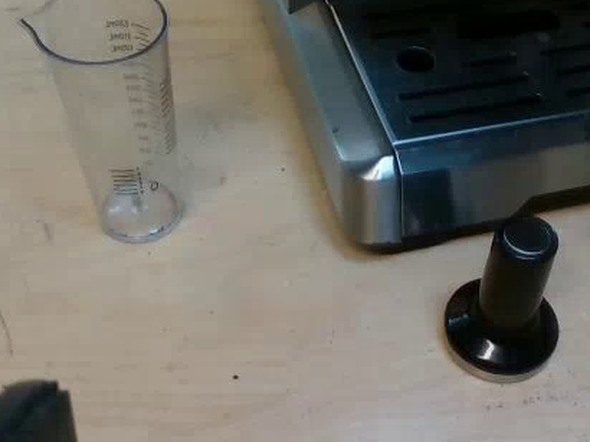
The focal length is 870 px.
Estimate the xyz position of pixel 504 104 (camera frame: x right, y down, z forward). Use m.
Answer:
(0.098, -0.054, 0.407)

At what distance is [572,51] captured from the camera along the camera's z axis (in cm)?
43.2

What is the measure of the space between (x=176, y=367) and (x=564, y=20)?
261 mm

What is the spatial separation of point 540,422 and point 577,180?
4.67 inches

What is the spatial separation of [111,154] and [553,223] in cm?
21.6

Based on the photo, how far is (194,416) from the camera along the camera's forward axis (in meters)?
0.363

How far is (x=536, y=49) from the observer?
43.2 centimetres

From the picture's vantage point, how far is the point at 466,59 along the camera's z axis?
0.427 metres

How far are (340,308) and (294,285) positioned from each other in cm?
2.5

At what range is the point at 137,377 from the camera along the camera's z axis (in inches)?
14.78

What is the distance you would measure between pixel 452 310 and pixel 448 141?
2.96 inches

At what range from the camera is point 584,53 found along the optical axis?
0.430 m

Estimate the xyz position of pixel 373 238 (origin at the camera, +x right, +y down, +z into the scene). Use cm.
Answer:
(3.6, 0.8, 40.0)

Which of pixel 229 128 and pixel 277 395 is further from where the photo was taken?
pixel 229 128

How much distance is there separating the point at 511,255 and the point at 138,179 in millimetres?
161

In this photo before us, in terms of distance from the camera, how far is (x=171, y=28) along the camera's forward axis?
1.750 feet

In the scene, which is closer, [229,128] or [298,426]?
[298,426]

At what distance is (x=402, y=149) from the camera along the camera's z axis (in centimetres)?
38.5

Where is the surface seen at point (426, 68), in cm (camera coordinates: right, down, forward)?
(6.4, -7.5, 42.7)

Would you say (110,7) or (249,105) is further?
(249,105)

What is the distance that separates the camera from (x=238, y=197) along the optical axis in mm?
443
